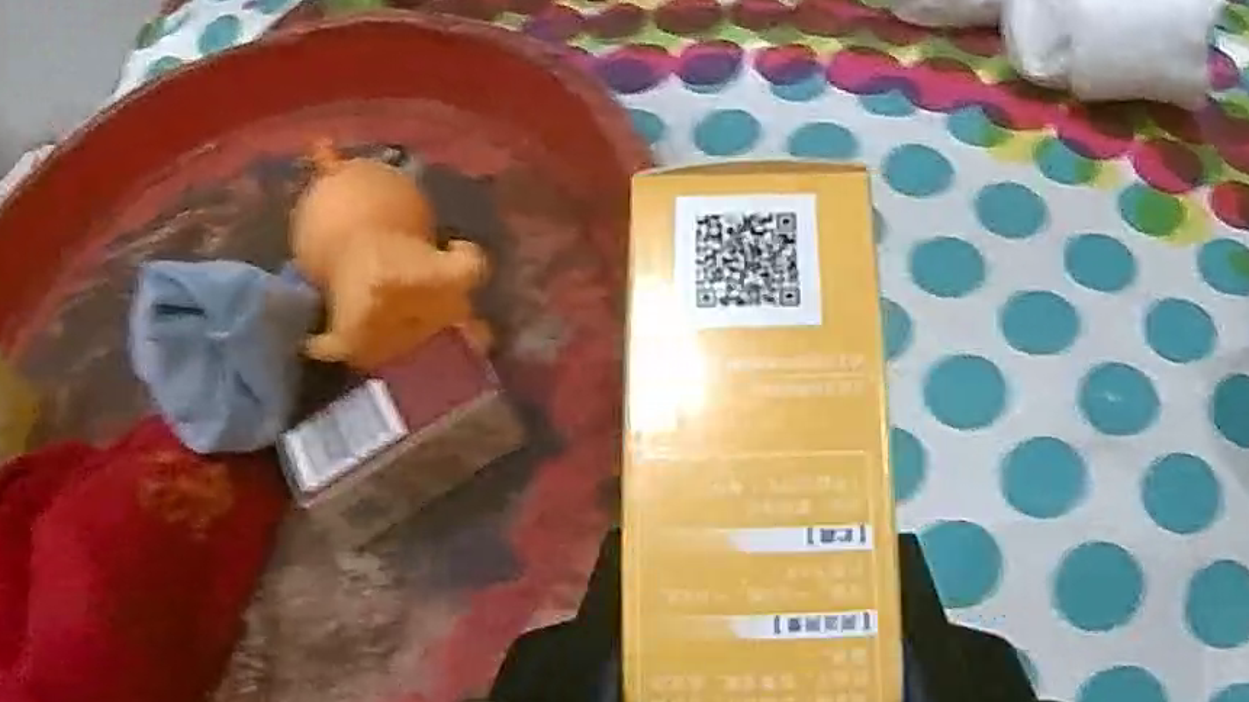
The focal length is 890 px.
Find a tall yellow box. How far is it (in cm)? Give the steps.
Location: (760, 588)
Edge pixels: (624, 530), (893, 526)
Size in pixels = √((893 − 624)² + (530 − 526)²) = 269 px
Actual size ≈ 2.9 cm
Distance from the camera = focal length × actual size / size in pixels = 890 × 2.9 / 269 = 9.6 cm
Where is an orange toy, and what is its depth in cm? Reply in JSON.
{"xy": [398, 287], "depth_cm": 22.3}
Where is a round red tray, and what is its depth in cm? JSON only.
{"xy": [511, 137], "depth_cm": 31.6}
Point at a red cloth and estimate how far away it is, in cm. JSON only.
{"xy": [100, 569], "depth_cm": 17.5}
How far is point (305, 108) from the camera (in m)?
0.335
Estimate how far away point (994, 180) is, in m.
0.291
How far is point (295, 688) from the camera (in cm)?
20.1
